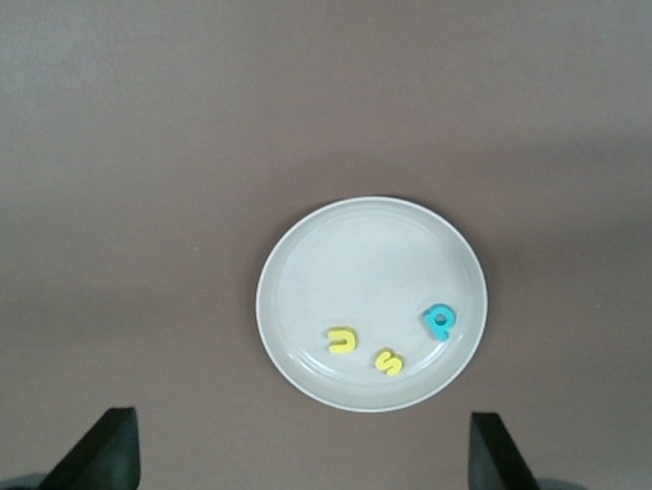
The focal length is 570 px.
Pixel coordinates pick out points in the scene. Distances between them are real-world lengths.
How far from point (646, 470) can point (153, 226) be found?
0.522 metres

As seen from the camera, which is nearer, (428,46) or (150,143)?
(428,46)

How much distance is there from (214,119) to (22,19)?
0.170 metres

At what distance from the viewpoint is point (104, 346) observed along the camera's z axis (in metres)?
0.532

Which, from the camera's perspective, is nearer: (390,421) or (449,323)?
(449,323)

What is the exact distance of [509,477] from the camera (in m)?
0.117

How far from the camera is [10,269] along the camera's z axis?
0.513 metres

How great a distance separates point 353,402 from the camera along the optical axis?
52.0 centimetres

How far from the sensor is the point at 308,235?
19.12 inches

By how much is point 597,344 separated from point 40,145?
0.520 metres

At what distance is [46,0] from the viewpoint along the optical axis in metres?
0.446

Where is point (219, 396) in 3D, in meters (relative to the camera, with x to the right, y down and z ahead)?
(-0.100, 0.142, 0.543)

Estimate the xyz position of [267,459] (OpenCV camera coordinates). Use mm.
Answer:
(-56, 208, 561)

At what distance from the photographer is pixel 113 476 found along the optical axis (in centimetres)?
13.9

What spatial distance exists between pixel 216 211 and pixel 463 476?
349mm

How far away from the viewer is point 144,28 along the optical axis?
45.0cm

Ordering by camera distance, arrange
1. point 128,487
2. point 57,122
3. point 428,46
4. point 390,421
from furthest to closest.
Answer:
point 390,421
point 57,122
point 428,46
point 128,487

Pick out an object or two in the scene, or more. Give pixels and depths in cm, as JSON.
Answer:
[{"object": "beige plate", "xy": [359, 253], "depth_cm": 49.5}]
